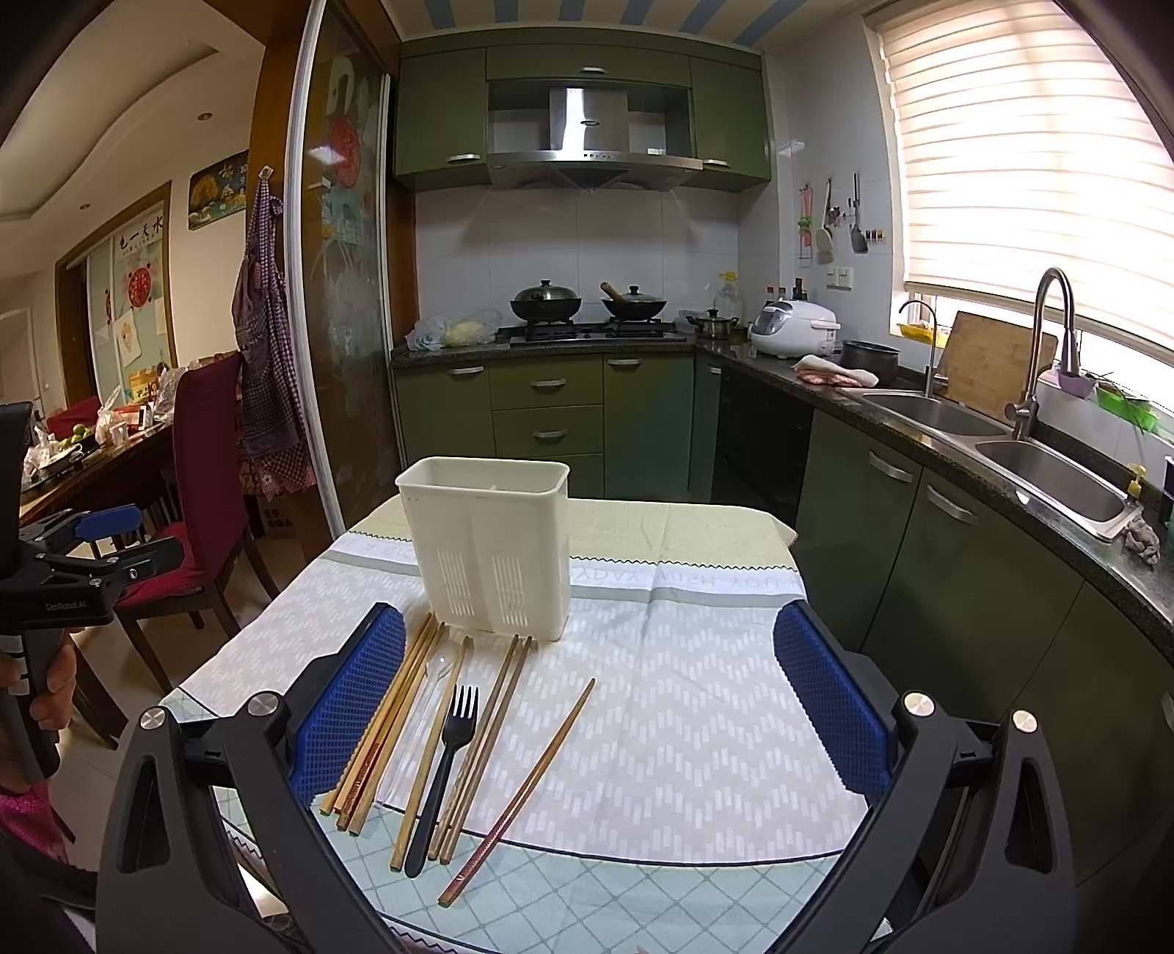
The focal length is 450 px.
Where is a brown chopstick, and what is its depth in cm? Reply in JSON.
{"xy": [503, 823], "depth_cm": 23.4}
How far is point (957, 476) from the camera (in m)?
0.571
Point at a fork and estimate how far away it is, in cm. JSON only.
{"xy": [462, 713], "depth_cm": 32.2}
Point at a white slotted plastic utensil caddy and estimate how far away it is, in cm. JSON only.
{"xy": [486, 525], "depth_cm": 35.4}
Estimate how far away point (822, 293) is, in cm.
163.8
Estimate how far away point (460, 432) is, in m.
1.871
